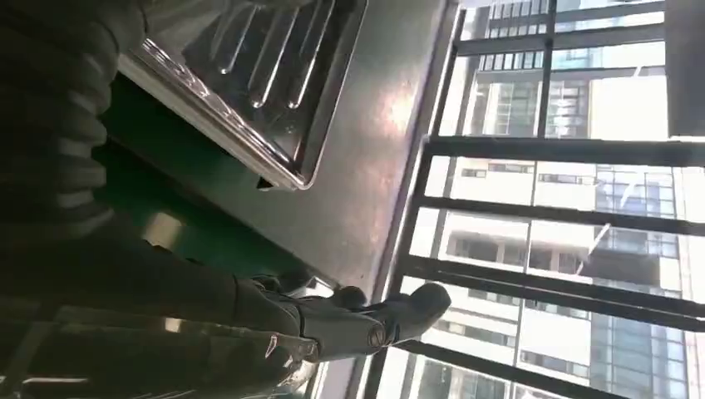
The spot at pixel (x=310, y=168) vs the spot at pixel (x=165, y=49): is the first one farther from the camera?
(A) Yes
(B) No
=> (A) Yes
